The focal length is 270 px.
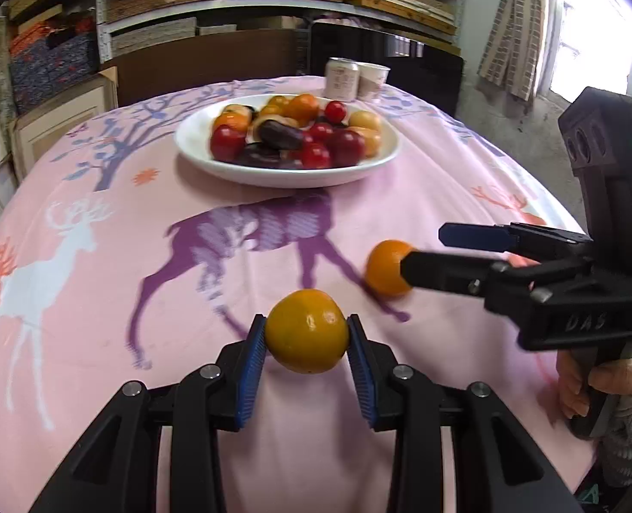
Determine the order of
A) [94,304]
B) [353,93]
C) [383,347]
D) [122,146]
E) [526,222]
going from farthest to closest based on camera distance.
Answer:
[353,93]
[122,146]
[526,222]
[94,304]
[383,347]

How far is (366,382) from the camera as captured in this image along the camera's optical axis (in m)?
0.079

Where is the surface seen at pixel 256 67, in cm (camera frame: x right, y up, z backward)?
(-25.9, 84.9, -94.1)

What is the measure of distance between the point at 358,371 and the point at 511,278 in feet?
0.225

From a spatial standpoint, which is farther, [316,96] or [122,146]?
[316,96]

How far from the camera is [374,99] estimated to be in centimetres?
48.3

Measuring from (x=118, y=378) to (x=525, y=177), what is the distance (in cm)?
56.8

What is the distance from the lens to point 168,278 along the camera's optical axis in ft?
0.530

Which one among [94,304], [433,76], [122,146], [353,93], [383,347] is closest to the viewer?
[383,347]

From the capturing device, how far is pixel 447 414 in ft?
0.206

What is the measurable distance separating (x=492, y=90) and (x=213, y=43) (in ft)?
4.976

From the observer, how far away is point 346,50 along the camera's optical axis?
84.62 inches

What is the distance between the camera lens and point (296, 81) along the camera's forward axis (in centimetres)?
55.0

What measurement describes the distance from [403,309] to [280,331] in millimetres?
96

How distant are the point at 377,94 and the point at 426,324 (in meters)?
0.506

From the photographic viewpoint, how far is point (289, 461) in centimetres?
9.8

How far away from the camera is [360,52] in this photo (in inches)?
81.69

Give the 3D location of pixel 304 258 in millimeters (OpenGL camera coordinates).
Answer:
(-8, -1, -186)

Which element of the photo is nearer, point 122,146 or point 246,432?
point 246,432

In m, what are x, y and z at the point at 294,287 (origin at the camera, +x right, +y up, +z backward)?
(-0.014, -0.020, -0.169)

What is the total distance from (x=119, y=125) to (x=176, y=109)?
0.116 m

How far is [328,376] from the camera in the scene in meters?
0.132
